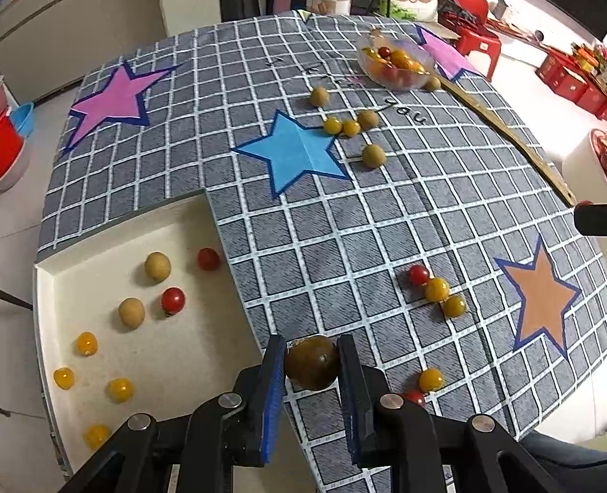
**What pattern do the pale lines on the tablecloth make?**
A grid of squares

**Work out how far the brown-green longan at [311, 362] is from the camera's viewpoint. A rough figure will do.**
Approx. 4 in.

**What's the camera depth reading for the white tray at [192, 221]? A rough figure will do.**
Approx. 11 in.

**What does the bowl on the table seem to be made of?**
Clear plastic or glass

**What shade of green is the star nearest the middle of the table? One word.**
Blue

